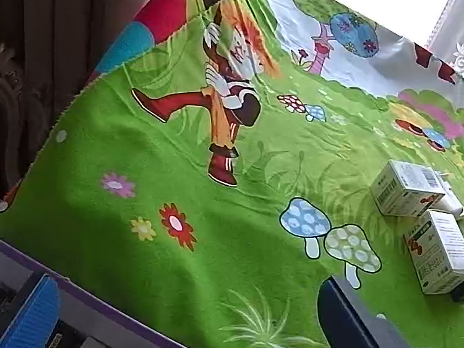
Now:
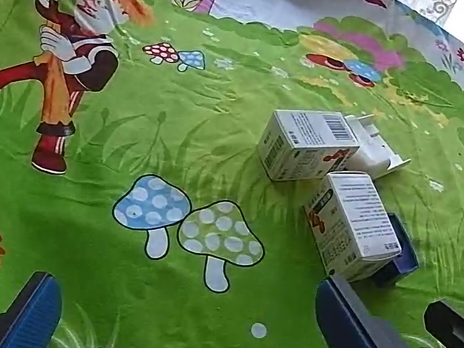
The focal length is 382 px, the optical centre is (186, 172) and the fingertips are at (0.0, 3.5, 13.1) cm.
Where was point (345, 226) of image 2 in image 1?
[439, 248]
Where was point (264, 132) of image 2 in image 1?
[378, 176]
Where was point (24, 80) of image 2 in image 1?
[196, 105]
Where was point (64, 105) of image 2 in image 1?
[226, 133]
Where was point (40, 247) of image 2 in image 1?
[224, 240]
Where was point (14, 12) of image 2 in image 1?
[187, 46]
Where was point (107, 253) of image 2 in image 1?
[277, 250]
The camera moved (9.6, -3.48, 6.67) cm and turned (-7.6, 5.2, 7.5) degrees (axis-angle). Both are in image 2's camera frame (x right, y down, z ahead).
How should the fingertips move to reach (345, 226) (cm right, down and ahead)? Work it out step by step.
Same point in image 1: (439, 248)
Lens distortion: too large to triangulate
Estimated depth ~ 23.1 cm
Right of the camera ~ 10.3 cm
Down from the camera ~ 3.5 cm
From the fingertips = (right, down, depth) - fingertips = (10.3, 3.5, 23.1) - (0.0, 3.5, 13.1) = (10.3, 0.0, 10.0) cm
Between the fingers? no
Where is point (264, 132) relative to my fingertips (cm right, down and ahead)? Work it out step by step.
Same point in image 1: (378, 176)
Lens distortion: too large to triangulate
Estimated depth ~ 29.9 cm
Right of the camera = (x - centre x) * depth / focal length = (264 - 186) * 29.9 / 382 = 6.1 cm
Down from the camera = (y - centre y) * depth / focal length = (132 - 172) * 29.9 / 382 = -3.1 cm
From the fingertips = (right, down, depth) - fingertips = (6.1, -3.1, 29.9) - (0.0, 3.5, 13.1) = (6.1, -6.6, 16.8) cm
Between the fingers? no
